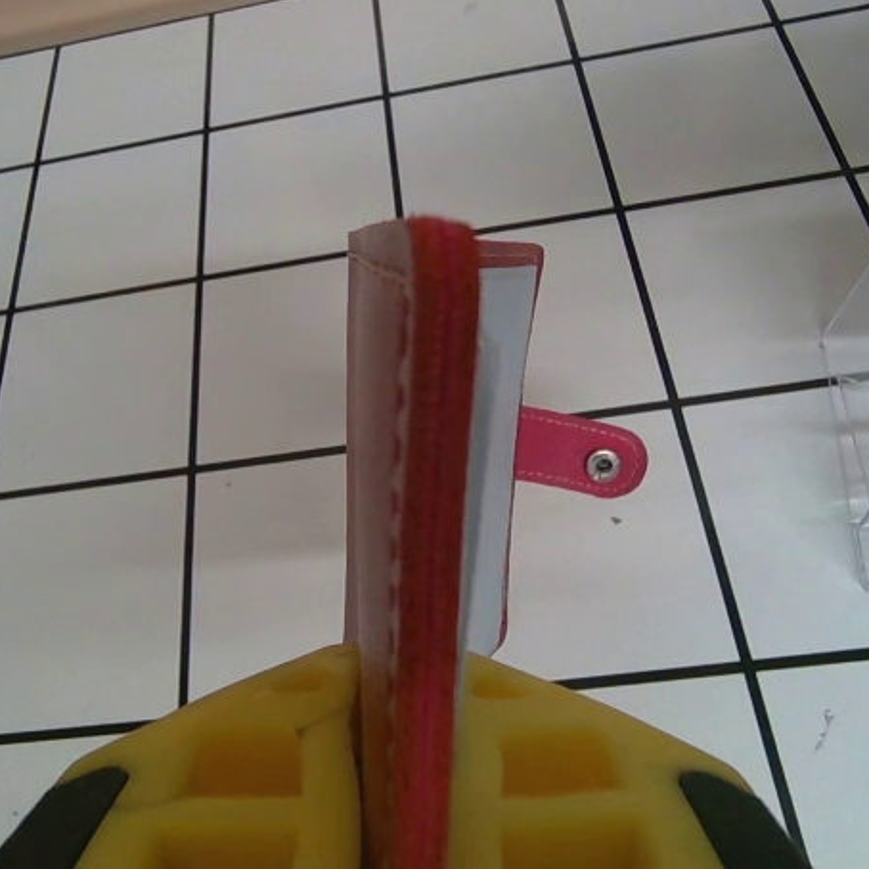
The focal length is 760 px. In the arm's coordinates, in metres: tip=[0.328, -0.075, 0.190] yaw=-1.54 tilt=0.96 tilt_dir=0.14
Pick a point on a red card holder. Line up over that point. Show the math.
Red card holder: at (435, 429)
Going straight down, the gripper lands at: (394, 689)
Error right in the image ≈ 0.009 m
Error up in the image ≈ 0.011 m
Image right, in the arm's axes = (cos(yaw), sin(yaw)) = (cos(-1.54), sin(-1.54)) = (0.031, -1.000)
Image up, in the arm's axes = (-sin(yaw), cos(yaw)) = (1.000, 0.031)
Move = error right × image right + error up × image up = 0.009 × (0.031, -1.000) + 0.011 × (1.000, 0.031) = (0.011, -0.009) m
Target = tip + move = (0.328, -0.075) + (0.011, -0.009) = (0.339, -0.084) m
Length of the move = √(0.011² + (-0.009)²) = 0.014 m
Lined up before the move (within 0.02 m)? 0.014 < 0.02, so yes
